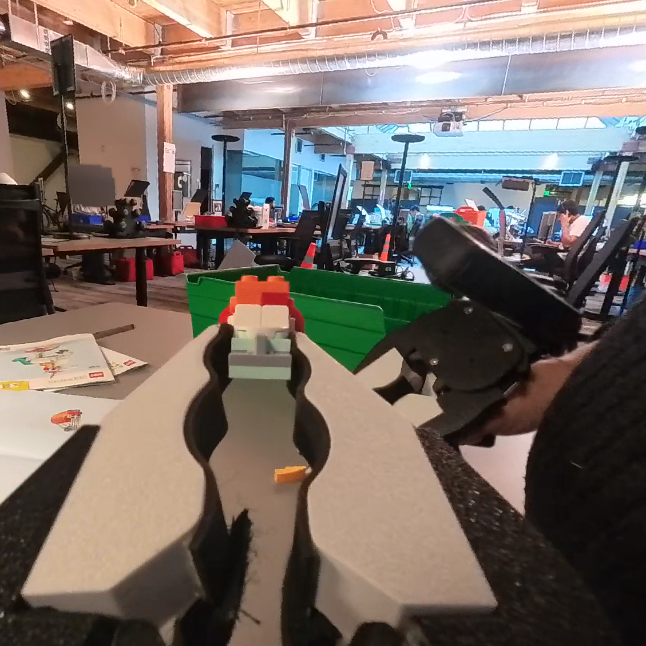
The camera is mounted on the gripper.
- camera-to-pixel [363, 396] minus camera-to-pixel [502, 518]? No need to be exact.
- Subtracting the depth of pixel [502, 518] from that of pixel [363, 396] gives 3 cm.
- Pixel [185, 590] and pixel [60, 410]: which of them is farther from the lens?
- Between pixel [60, 410] and pixel [185, 590], the one that lies farther from the camera is pixel [60, 410].
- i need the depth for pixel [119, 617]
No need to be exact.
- The photo places pixel [119, 617] at a depth of 5 cm.
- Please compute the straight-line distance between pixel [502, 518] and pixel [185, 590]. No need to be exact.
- distance from pixel [502, 518] to pixel [185, 590] is roughly 5 cm
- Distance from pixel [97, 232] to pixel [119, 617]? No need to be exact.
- The Euclidean distance from pixel [119, 617] to pixel [97, 232] measures 424 cm.
